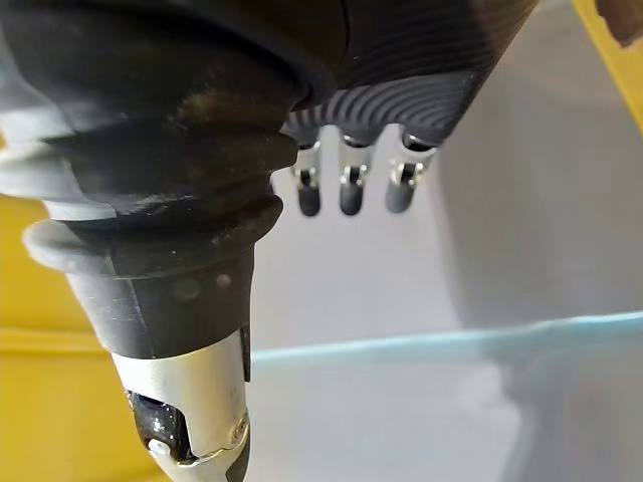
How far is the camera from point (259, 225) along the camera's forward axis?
71 mm

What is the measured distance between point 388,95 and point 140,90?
77 millimetres

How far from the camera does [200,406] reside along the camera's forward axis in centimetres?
8.4

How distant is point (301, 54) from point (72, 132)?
38 millimetres

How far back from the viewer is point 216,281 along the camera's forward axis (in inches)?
2.52

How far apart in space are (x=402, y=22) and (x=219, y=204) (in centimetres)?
5.4

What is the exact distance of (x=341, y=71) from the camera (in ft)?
0.242

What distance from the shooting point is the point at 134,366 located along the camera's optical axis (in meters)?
0.072

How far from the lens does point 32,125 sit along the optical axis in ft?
0.122

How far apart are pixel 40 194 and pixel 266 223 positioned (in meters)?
0.041

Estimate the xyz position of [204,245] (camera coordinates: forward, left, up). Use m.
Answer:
(0.056, 0.020, 0.001)

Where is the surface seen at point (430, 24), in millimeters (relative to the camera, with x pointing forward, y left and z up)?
(67, -26, 50)

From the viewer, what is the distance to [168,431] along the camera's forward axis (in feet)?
0.281

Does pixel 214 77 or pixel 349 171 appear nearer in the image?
pixel 214 77

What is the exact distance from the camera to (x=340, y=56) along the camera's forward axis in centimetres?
6.6

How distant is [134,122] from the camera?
40mm

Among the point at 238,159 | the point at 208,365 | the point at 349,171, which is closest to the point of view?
the point at 238,159

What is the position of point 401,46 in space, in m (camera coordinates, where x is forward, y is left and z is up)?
(0.071, -0.021, 0.048)

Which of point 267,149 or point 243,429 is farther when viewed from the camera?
point 243,429

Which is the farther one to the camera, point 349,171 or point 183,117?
point 349,171

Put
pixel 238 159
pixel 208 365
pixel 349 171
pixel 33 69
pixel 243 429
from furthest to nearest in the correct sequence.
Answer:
1. pixel 349 171
2. pixel 243 429
3. pixel 208 365
4. pixel 238 159
5. pixel 33 69
